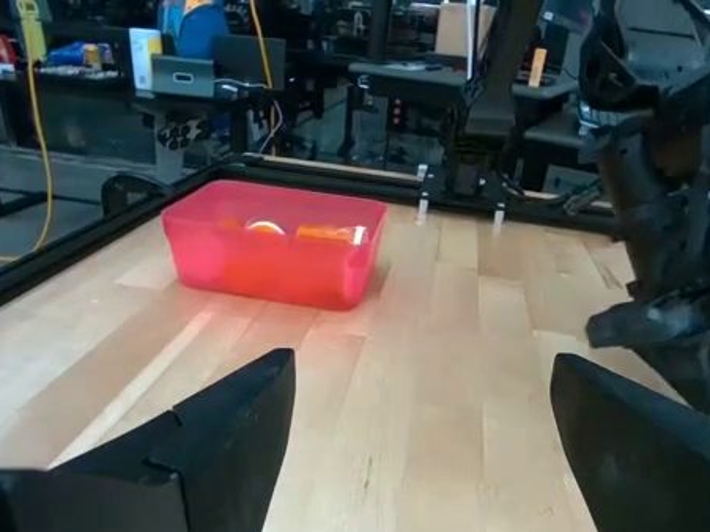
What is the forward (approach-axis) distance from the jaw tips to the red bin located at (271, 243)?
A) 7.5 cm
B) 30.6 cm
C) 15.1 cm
B
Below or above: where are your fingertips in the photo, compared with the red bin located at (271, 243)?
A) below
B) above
A
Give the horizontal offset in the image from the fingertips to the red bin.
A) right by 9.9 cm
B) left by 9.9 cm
B
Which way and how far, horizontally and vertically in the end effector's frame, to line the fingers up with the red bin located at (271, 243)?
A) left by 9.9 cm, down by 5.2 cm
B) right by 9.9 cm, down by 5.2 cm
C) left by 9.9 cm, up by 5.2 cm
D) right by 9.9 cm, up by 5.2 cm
A
